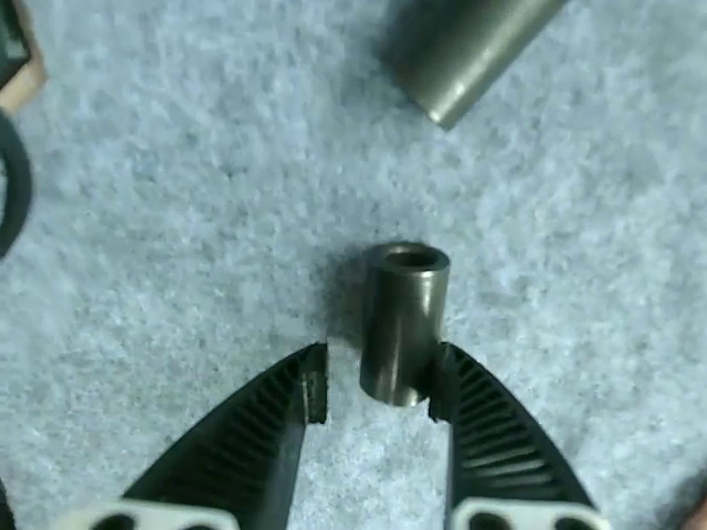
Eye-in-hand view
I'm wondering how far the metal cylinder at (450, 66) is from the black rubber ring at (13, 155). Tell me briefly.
I get 90 millimetres.
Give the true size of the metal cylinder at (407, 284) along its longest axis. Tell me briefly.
It's 38 millimetres long.
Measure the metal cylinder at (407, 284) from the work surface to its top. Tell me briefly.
Its top is 15 millimetres up.
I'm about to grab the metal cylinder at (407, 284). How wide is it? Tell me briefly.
Close to 17 millimetres.
